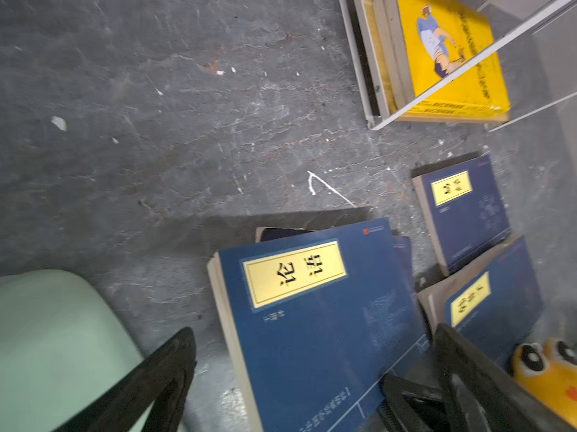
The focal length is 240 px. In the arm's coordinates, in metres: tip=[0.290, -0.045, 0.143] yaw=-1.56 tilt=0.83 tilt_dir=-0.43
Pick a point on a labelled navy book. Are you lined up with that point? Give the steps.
Labelled navy book: pixel (488, 300)
Where the gripper would land if it went straight down: (265, 316)
Offset right in the image ≈ 0.313 m
Offset up in the image ≈ -0.007 m, after correcting for the viewing angle (in raw pixels, the point is above the landing spot)
Image right, in the arm's axes = (cos(yaw), sin(yaw)) = (cos(-1.56), sin(-1.56)) = (0.011, -1.000)
Image up, in the arm's axes = (-sin(yaw), cos(yaw)) = (1.000, 0.011)
Move = offset right × image right + offset up × image up = 0.313 × (0.011, -1.000) + (-0.007) × (1.000, 0.011) = (-0.004, -0.313) m
New position = tip + move = (0.290, -0.045) + (-0.004, -0.313) = (0.286, -0.358) m
Length of the move = √((-0.004)² + (-0.313)²) = 0.313 m
Lined up (within 0.02 m)? 0.313 ≥ 0.02, so no
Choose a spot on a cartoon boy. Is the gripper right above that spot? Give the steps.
Cartoon boy: pixel (432, 35)
Where the gripper would land if it went straight down: (265, 316)
Offset right in the image ≈ 0.193 m
Offset up in the image ≈ 0.296 m
Image right, in the arm's axes = (cos(yaw), sin(yaw)) = (cos(-1.56), sin(-1.56)) = (0.011, -1.000)
Image up, in the arm's axes = (-sin(yaw), cos(yaw)) = (1.000, 0.011)
Move = offset right × image right + offset up × image up = 0.193 × (0.011, -1.000) + 0.296 × (1.000, 0.011) = (0.298, -0.190) m
New position = tip + move = (0.290, -0.045) + (0.298, -0.190) = (0.588, -0.235) m
Length of the move = √(0.298² + (-0.190)²) = 0.353 m
Lined up (within 0.02 m)? 0.353 ≥ 0.02, so no
